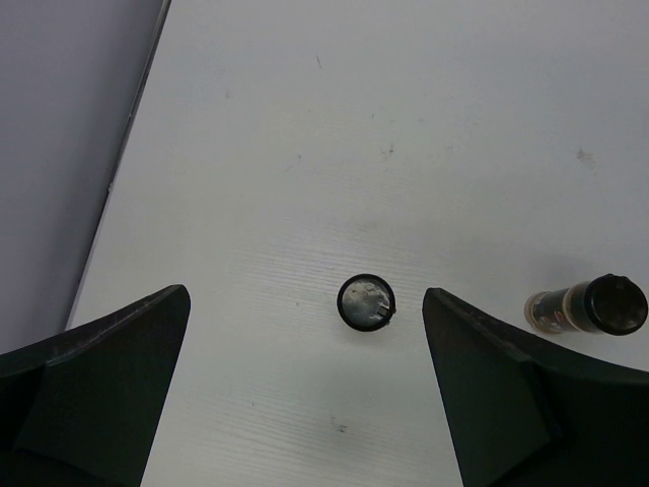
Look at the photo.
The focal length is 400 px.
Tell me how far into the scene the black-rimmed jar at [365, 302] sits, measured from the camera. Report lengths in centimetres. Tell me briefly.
I'd estimate 27.3 cm.

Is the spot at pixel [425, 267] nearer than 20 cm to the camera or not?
no

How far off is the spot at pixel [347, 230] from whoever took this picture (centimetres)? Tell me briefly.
Its depth is about 39.4 cm.

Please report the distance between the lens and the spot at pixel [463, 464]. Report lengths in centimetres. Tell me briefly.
Its depth is about 10.8 cm.

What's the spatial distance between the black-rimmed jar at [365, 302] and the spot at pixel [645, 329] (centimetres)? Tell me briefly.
The distance is about 27.6 cm.

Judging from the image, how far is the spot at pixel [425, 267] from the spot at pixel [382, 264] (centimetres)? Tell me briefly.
Best guess: 4.1 cm.

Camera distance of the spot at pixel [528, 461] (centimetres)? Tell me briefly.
The camera is 7.5 cm from the spot at pixel [528, 461].

